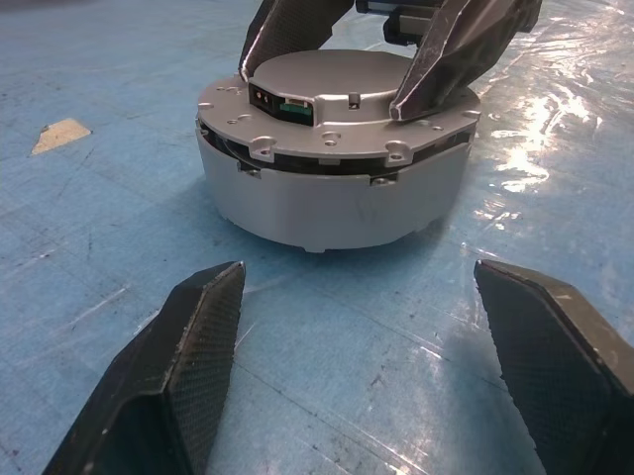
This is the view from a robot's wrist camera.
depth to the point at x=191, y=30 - 35.5 cm
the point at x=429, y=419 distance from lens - 9.5 cm
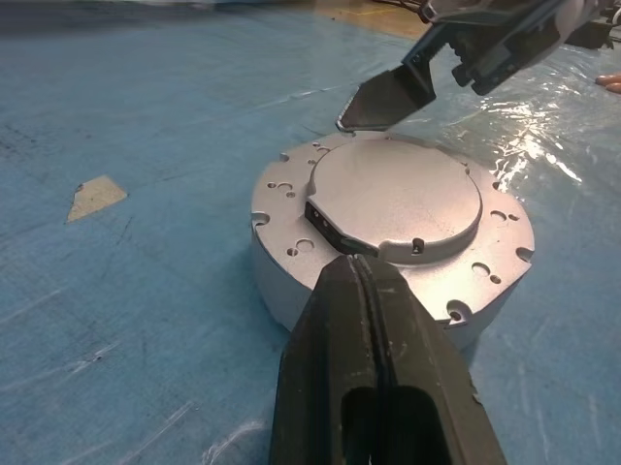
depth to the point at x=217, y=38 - 45.9 cm
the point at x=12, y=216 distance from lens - 16.7 cm
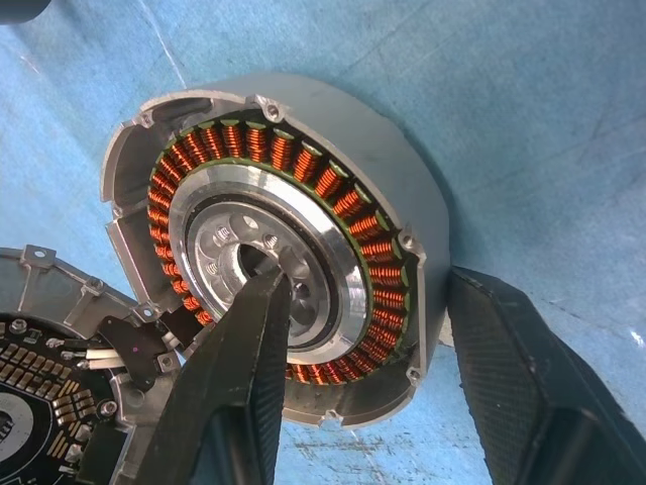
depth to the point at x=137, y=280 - 12.8 cm
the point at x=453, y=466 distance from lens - 16.6 cm
